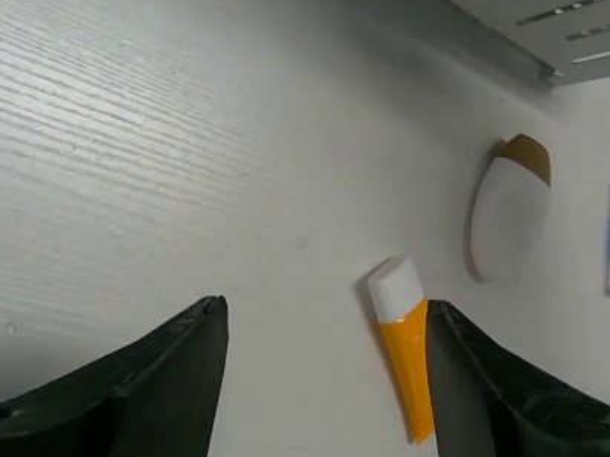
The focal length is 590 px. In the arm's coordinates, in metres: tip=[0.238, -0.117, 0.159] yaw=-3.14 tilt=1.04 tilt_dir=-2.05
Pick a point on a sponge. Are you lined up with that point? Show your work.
Sponge: pixel (509, 208)
Where the gripper would land if lowered straight down: (135, 279)
Error right in the image ~ 0.234 m
Error up in the image ~ 0.039 m
Image right, in the arm's axes = (cos(yaw), sin(yaw)) = (cos(-3.14), sin(-3.14)) = (-1.000, -0.002)
Image up, in the arm's axes = (-sin(yaw), cos(yaw)) = (0.002, -1.000)
Move = error right * image right + error up * image up = 0.234 * (-1.000, -0.002) + 0.039 * (0.002, -1.000) = (-0.234, -0.039) m
New position = tip + move = (0.238, -0.117) + (-0.234, -0.039) = (0.004, -0.156) m
Distance to move = sqrt((-0.234)**2 + (-0.039)**2) = 0.237 m
Lined up (within 0.02 m)? 0.237 >= 0.02, so no
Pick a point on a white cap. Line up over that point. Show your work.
White cap: pixel (397, 290)
Where the gripper would land if lowered straight down: (135, 279)
Error right in the image ~ 0.140 m
Error up in the image ~ -0.010 m
Image right, in the arm's axes = (cos(yaw), sin(yaw)) = (cos(-3.14), sin(-3.14)) = (-1.000, -0.002)
Image up, in the arm's axes = (-sin(yaw), cos(yaw)) = (0.002, -1.000)
Move = error right * image right + error up * image up = 0.140 * (-1.000, -0.002) + (-0.010) * (0.002, -1.000) = (-0.140, 0.010) m
New position = tip + move = (0.238, -0.117) + (-0.140, 0.010) = (0.098, -0.107) m
Distance to move = sqrt((-0.140)**2 + 0.010**2) = 0.140 m
Lined up before the move (within 0.02 m)? 0.140 >= 0.02, so no
